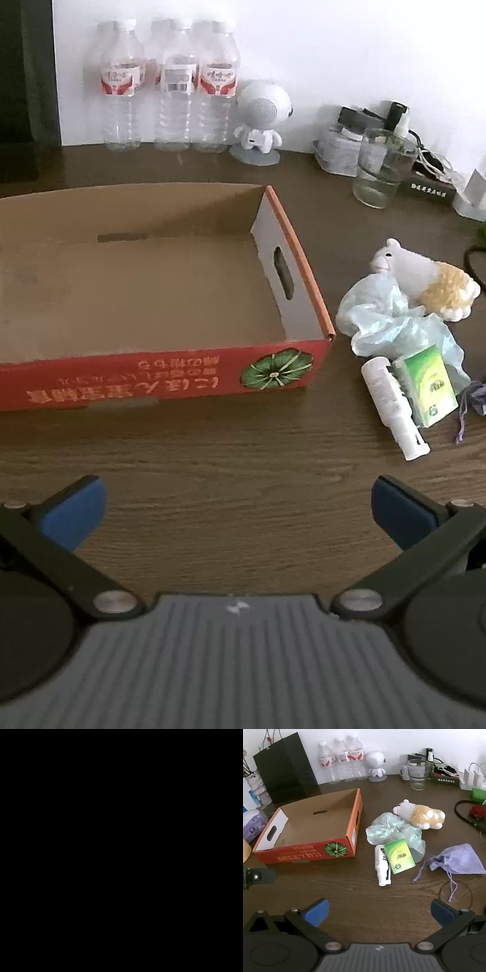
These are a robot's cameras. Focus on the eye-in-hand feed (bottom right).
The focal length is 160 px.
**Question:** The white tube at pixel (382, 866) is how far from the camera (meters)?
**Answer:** approximately 0.32 meters

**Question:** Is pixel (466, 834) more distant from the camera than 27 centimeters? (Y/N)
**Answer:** Y

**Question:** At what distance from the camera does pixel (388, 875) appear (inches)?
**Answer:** approximately 13 inches

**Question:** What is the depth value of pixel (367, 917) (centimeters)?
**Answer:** approximately 29 centimeters

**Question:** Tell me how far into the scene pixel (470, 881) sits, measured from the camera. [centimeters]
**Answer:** approximately 28 centimeters

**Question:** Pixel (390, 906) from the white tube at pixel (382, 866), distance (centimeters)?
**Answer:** approximately 8 centimeters

